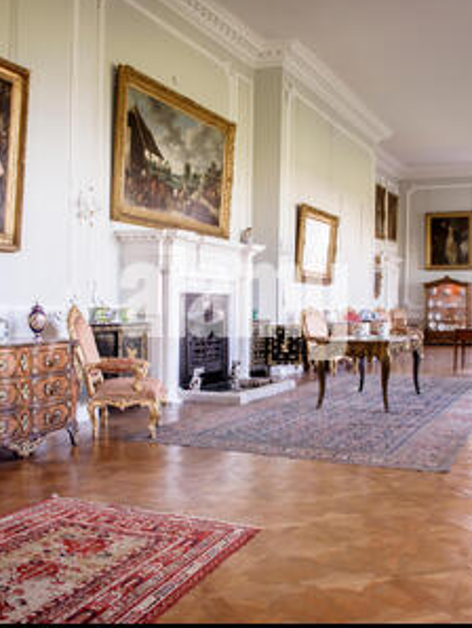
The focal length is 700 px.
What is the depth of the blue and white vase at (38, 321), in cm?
579.3
